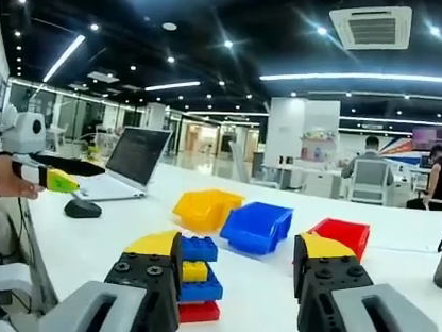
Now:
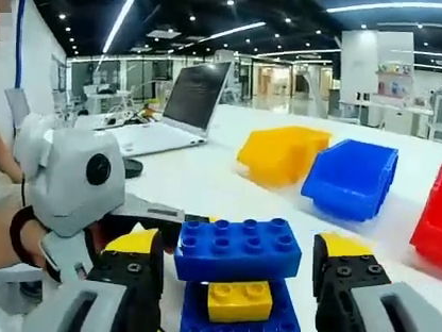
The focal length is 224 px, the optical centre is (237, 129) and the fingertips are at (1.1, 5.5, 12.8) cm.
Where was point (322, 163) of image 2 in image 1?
[235, 216]
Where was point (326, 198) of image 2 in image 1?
[237, 239]
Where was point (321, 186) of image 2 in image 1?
[234, 231]
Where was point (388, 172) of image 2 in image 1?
[278, 224]
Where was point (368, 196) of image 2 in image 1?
[266, 238]
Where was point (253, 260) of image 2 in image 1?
[198, 251]
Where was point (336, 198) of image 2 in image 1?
[244, 239]
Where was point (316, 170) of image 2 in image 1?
[230, 221]
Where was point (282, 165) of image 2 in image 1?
[207, 217]
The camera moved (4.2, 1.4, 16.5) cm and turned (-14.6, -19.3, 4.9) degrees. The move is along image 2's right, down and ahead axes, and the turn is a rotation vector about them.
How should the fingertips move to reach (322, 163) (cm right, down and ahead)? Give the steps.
Same point in image 1: (235, 216)
Lens distortion: small
With the camera's turn undone = (235, 216) rotated by (14.6, 19.3, -4.9) degrees = (316, 154)
Parallax in y = 154 - 163 = -9 px, too small to triangulate
Depth by eye ≈ 32.2 cm
Right of the camera ≈ 12.9 cm
Down from the camera ≈ 5.1 cm
From the fingertips = (right, down, depth) - fingertips = (12.9, 5.1, 32.2) - (1.1, 5.5, 12.8) = (11.8, -0.4, 19.4) cm
Would closing now pinch that exact spot? no
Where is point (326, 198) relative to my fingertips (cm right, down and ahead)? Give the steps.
Same point in image 1: (237, 239)
Lens distortion: too large to triangulate
Depth by eye ≈ 28.3 cm
Right of the camera ≈ 12.4 cm
Down from the camera ≈ 9.5 cm
From the fingertips = (right, down, depth) - fingertips = (12.4, 9.5, 28.3) - (1.1, 5.5, 12.8) = (11.3, 4.0, 15.5) cm
Would closing now pinch that exact spot? no
